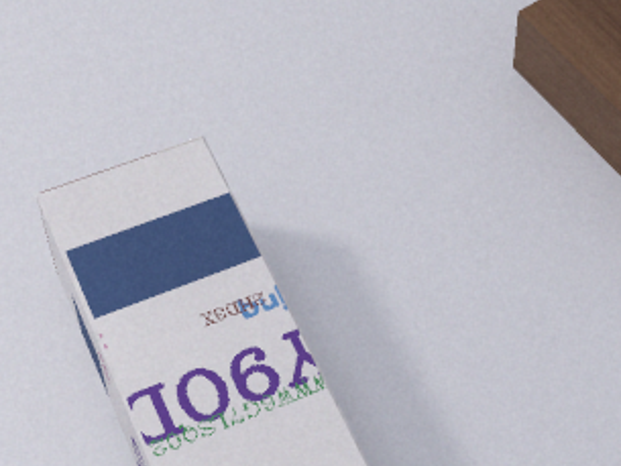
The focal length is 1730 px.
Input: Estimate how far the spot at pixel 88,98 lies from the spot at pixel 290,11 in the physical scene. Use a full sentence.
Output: Between the spot at pixel 290,11 and the spot at pixel 88,98, the distance is 6.3 centimetres.
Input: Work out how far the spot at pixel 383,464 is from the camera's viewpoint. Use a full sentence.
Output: From the viewpoint of this photo, the spot at pixel 383,464 is 41.9 centimetres away.
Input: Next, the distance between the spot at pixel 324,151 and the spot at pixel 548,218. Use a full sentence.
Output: The direct distance between the spot at pixel 324,151 and the spot at pixel 548,218 works out to 6.4 centimetres.
